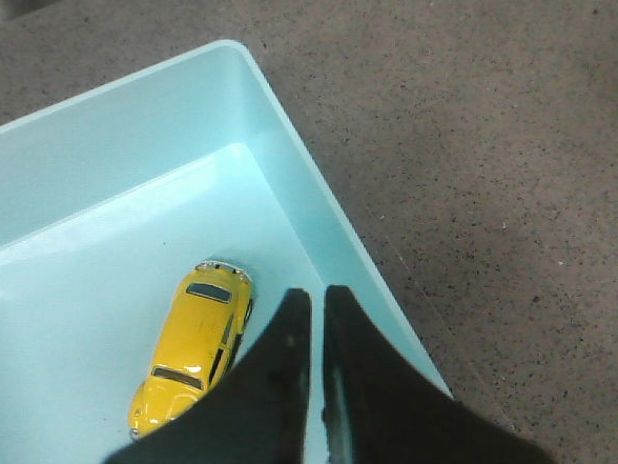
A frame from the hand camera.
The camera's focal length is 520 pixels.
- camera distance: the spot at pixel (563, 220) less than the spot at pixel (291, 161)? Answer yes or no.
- No
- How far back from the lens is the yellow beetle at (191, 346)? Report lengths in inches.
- 11.3 inches.
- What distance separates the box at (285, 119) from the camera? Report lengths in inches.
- 11.0 inches.
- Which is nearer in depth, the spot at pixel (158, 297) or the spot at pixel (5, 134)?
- The spot at pixel (5, 134) is nearer.
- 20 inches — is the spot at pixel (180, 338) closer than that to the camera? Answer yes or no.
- Yes
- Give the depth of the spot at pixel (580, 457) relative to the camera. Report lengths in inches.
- Its depth is about 12.6 inches.
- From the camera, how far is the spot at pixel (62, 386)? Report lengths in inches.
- About 12.5 inches from the camera.
